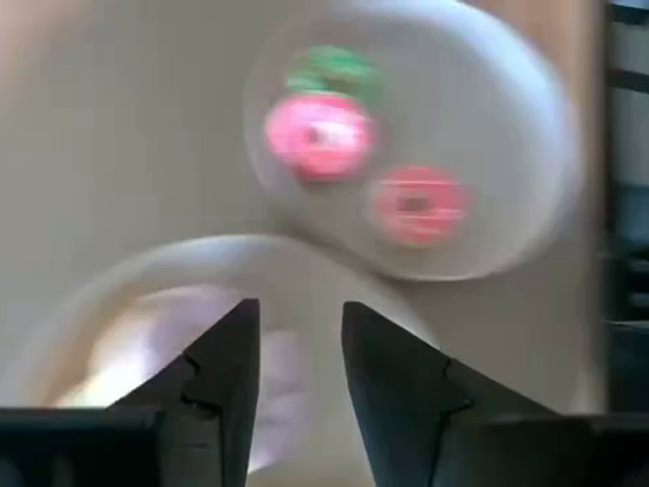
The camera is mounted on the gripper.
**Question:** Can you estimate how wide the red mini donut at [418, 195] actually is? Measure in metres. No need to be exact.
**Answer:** 0.06

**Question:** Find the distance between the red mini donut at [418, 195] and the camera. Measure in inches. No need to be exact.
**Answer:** 10

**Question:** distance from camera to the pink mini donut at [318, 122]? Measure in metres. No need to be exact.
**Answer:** 0.25

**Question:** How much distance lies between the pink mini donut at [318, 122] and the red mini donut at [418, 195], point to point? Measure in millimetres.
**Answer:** 71

